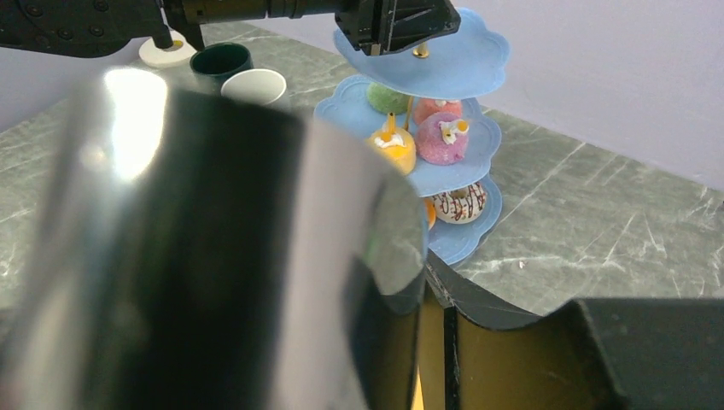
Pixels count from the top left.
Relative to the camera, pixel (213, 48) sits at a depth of 572 millimeters.
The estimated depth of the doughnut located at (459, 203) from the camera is 437 millimeters.
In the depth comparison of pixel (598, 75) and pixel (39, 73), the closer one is pixel (598, 75).
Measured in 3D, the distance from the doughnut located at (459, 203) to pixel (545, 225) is 121 millimeters.
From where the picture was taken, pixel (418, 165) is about 386 millimeters away.
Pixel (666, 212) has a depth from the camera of 477 millimeters.
